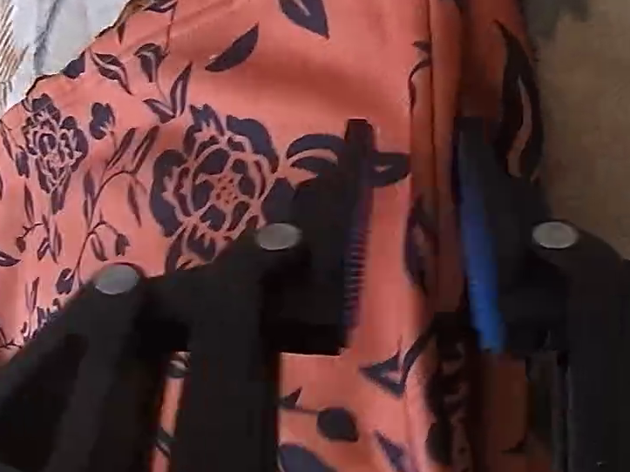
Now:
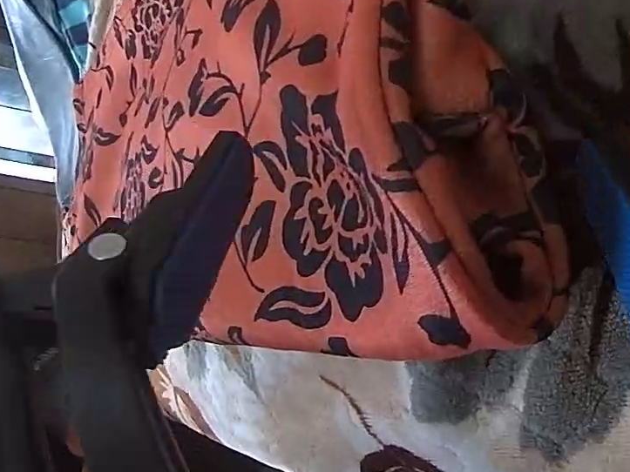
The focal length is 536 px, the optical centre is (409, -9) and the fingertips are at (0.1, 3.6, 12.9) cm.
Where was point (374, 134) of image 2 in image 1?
out of view
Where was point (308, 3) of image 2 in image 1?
[322, 365]
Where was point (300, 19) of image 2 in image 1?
[309, 376]
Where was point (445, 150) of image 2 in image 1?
out of view
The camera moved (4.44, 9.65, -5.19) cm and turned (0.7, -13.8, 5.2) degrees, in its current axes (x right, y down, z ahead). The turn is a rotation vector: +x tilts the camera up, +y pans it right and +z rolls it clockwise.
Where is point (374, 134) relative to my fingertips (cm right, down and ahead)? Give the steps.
In image 1: out of view, so can't triangulate
Depth ≈ 11.3 cm
Right of the camera = (x − centre x) × depth ÷ focal length = (374 − 409) × 11.3 ÷ 536 = -0.7 cm
Down from the camera = (y − centre y) × depth ÷ focal length = (134 − (-9)) × 11.3 ÷ 536 = 3.0 cm
Offset = (right, down, depth) − fingertips = (-0.7, 3.0, 11.3) − (0.1, 3.6, 12.9) = (-0.8, -0.6, -1.6) cm
Between the fingers? yes
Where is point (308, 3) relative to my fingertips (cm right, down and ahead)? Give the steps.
In image 1: (322, 365)
Lens distortion: too large to triangulate
Depth ≈ 16.9 cm
Right of the camera = (x − centre x) × depth ÷ focal length = (308 − 409) × 16.9 ÷ 536 = -3.2 cm
Down from the camera = (y − centre y) × depth ÷ focal length = (3 − (-9)) × 16.9 ÷ 536 = 0.4 cm
Offset = (right, down, depth) − fingertips = (-3.2, 0.4, 16.9) − (0.1, 3.6, 12.9) = (-3.3, -3.2, 4.0) cm
Between the fingers? no
